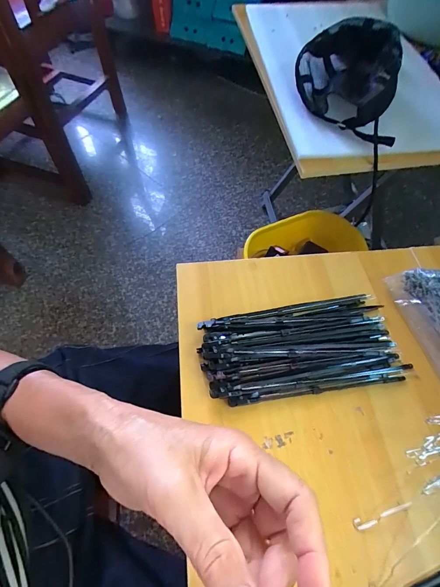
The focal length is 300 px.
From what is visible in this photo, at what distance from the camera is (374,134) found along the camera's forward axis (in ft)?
1.477

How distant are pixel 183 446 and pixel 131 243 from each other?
0.938 meters

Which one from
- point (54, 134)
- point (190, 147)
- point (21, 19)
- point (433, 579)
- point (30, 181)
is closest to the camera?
point (433, 579)

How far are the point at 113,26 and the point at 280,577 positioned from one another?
1.866 m

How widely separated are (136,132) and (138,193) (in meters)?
0.327

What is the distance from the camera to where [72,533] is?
0.988ft

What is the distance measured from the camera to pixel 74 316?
89.0 centimetres

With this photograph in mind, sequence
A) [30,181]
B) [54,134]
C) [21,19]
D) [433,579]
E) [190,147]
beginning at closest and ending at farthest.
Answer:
[433,579], [21,19], [54,134], [30,181], [190,147]

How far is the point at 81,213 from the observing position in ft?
3.519

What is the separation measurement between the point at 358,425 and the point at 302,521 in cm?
16.8

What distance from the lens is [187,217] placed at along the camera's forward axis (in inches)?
42.67

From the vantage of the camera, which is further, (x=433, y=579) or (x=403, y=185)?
(x=403, y=185)

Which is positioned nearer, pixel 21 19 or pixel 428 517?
pixel 428 517

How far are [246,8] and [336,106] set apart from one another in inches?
15.43

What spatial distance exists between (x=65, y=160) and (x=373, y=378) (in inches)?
44.46

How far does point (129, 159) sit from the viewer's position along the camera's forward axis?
4.048 ft

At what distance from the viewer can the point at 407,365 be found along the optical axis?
30.8cm

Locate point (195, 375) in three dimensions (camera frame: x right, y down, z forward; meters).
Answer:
(-0.025, 0.082, 0.301)

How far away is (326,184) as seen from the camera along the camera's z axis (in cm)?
116.8

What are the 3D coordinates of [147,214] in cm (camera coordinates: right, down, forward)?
(-26.5, -28.8, 110.2)

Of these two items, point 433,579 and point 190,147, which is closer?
point 433,579

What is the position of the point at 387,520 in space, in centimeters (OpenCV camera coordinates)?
(13.4, 18.1, 24.2)

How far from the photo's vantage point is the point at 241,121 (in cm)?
128.2
